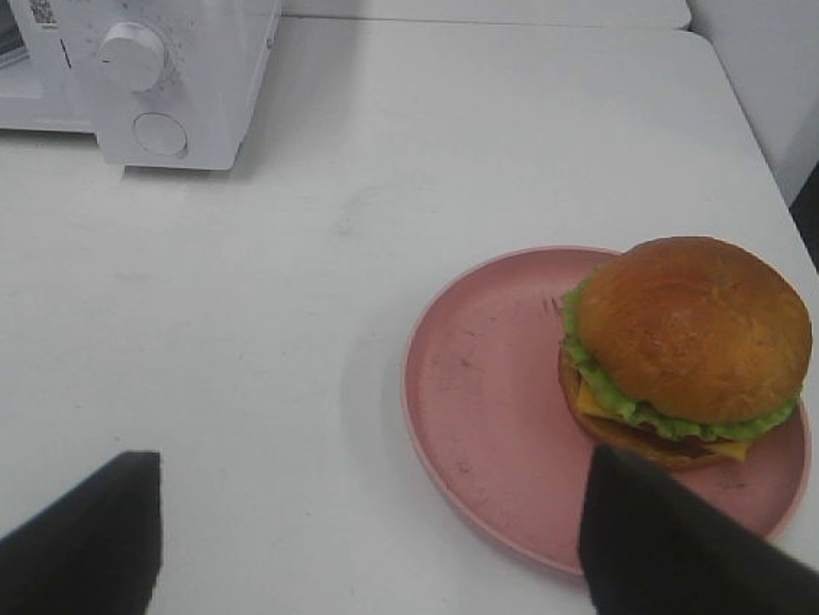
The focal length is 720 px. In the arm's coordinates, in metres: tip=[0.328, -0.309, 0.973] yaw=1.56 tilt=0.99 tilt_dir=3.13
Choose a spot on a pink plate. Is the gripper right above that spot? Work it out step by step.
Pink plate: pixel (489, 414)
Where the gripper would land: below the picture
Gap right in the picture ≈ 0.071 m
Gap up in the picture ≈ 0.143 m
Picture right, in the arm's axes = (cos(yaw), sin(yaw)) = (cos(1.56), sin(1.56)) = (0.011, 1.000)
Picture up, in the arm's axes = (-sin(yaw), cos(yaw)) = (-1.000, 0.011)
Move = gap right * picture right + gap up * picture up = 0.071 * (0.011, 1.000) + 0.143 * (-1.000, 0.011) = (-0.142, 0.073) m
New position = tip + move = (0.328, -0.309) + (-0.142, 0.073) = (0.186, -0.236) m
Length of the move = sqrt((-0.142)^2 + 0.073^2) = 0.160 m
Lined up (within 0.02 m)? 0.160 >= 0.02, so no
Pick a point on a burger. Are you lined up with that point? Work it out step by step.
Burger: pixel (687, 350)
Where the gripper would land: below the picture
Gap right in the picture ≈ 0.148 m
Gap up in the picture ≈ 0.133 m
Picture right, in the arm's axes = (cos(yaw), sin(yaw)) = (cos(1.56), sin(1.56)) = (0.011, 1.000)
Picture up, in the arm's axes = (-sin(yaw), cos(yaw)) = (-1.000, 0.011)
Move = gap right * picture right + gap up * picture up = 0.148 * (0.011, 1.000) + 0.133 * (-1.000, 0.011) = (-0.131, 0.149) m
New position = tip + move = (0.328, -0.309) + (-0.131, 0.149) = (0.197, -0.160) m
Length of the move = sqrt((-0.131)^2 + 0.149^2) = 0.198 m
Lined up (within 0.02 m)? 0.198 >= 0.02, so no
